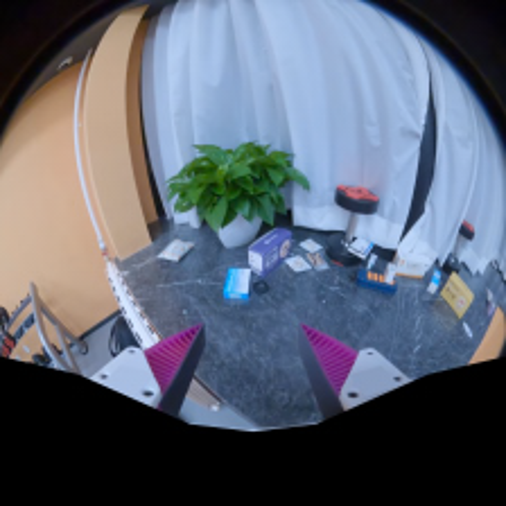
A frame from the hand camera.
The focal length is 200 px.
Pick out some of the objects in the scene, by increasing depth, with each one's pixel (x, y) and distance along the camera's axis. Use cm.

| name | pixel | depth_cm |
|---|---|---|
| red and black stand | [358, 202] | 54.4 |
| black round object | [355, 199] | 54.6 |
| green potted plant | [233, 190] | 55.6 |
| blue battery box | [364, 278] | 58.8 |
| blue and white box | [238, 281] | 61.5 |
| black round object | [260, 285] | 62.4 |
| purple box | [274, 247] | 64.8 |
| black round object | [337, 251] | 68.4 |
| small plastic packet | [297, 263] | 70.8 |
| small plastic packet | [317, 260] | 72.1 |
| small plastic packet | [177, 249] | 77.5 |
| small plastic packet | [310, 245] | 80.0 |

